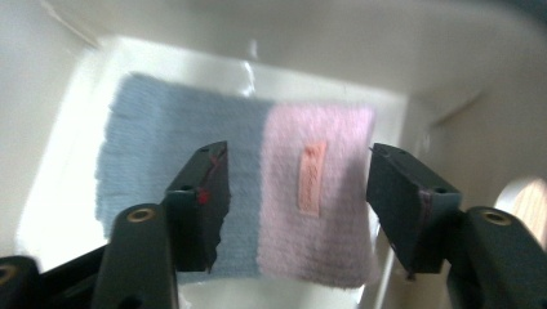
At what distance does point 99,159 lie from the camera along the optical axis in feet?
0.54

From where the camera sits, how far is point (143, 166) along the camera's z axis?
0.16m

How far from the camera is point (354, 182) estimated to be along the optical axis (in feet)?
0.36

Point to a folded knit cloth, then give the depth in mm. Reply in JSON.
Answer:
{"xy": [154, 140], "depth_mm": 158}

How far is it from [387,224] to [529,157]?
0.06 m

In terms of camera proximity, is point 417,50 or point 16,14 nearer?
point 417,50

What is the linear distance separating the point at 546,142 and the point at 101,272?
12.5 centimetres

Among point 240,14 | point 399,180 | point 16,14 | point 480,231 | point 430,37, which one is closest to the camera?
point 480,231

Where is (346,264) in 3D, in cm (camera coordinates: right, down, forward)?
(3.2, 4.8, 12.3)

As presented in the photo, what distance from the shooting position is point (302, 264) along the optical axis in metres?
0.13

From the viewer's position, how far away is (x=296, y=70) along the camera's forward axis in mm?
172

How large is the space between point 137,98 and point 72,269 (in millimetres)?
119

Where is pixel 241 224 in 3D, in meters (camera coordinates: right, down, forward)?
(-0.016, 0.035, 0.141)

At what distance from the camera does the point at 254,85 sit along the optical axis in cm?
17.7

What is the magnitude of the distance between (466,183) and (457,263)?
0.08 metres

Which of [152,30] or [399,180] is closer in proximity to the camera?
[399,180]

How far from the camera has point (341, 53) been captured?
0.14m

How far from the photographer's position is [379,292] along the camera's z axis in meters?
0.15
